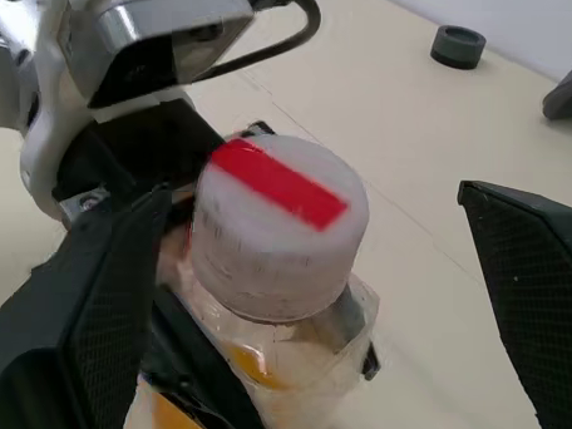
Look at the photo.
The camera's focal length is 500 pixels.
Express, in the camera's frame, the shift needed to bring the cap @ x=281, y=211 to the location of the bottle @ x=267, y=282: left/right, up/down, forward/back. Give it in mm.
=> 3 millimeters left, 14 millimeters down, 0 millimeters forward.
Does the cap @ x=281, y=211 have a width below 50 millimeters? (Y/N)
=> Y.
